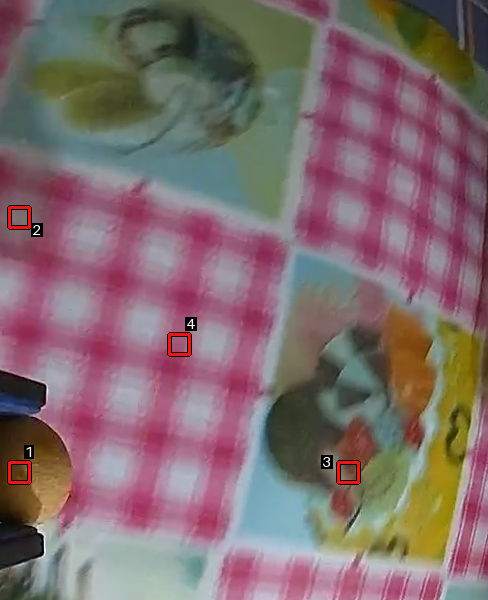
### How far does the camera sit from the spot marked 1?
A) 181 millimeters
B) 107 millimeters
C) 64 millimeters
B)

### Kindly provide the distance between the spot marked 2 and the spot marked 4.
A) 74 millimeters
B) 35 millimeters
A)

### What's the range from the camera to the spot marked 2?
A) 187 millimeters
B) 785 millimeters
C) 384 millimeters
A)

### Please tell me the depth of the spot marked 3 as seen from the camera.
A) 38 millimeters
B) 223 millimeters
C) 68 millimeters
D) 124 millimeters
B)

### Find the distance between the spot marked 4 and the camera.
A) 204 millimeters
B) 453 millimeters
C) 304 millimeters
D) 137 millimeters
A)

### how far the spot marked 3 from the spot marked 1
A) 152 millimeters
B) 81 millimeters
A)

